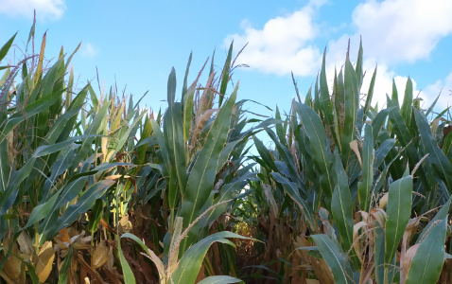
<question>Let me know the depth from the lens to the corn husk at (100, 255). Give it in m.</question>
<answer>Maybe 3.97 m.</answer>
